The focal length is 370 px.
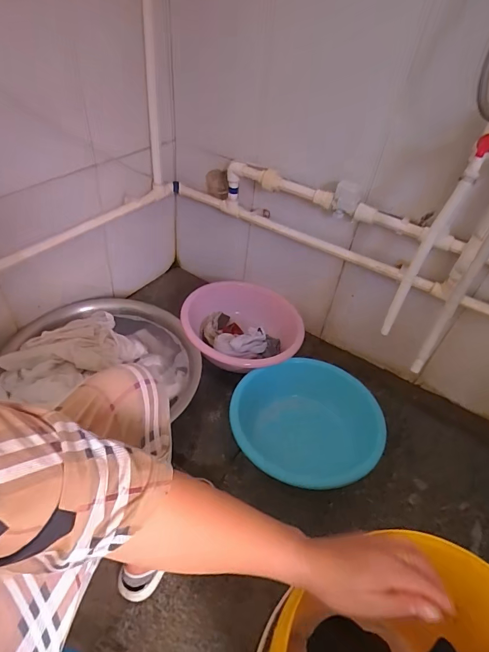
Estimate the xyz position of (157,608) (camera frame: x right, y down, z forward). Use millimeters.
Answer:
(-153, 499, 662)

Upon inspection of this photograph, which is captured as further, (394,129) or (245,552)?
(394,129)

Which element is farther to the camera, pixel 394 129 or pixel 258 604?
pixel 394 129

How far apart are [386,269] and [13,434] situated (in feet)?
2.749

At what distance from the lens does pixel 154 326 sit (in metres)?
1.032

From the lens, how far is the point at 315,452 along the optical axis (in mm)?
771

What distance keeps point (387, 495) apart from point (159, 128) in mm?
1055

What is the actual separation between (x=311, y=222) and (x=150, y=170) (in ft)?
1.571

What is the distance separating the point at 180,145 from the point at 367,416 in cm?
85.6

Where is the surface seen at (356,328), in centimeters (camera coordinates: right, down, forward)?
(31.9, 0.7, 107.3)

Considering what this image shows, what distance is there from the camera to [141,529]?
0.989 feet

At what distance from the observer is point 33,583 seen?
346mm

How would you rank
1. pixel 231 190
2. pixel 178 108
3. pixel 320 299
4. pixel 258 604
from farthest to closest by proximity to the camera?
pixel 320 299
pixel 231 190
pixel 178 108
pixel 258 604

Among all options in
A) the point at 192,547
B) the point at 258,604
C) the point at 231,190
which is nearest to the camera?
the point at 192,547

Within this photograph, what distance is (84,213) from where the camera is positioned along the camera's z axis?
99.1 centimetres

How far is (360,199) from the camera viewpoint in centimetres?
82.5

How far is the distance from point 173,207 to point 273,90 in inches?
17.18

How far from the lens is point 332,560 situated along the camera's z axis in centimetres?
34.9

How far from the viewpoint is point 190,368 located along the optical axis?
3.086ft

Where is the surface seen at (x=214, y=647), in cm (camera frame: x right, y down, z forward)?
(-5.0, 54.2, 63.2)

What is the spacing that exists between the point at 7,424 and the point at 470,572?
0.510 m

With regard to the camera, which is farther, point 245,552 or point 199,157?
point 199,157

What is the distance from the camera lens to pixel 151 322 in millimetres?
1036
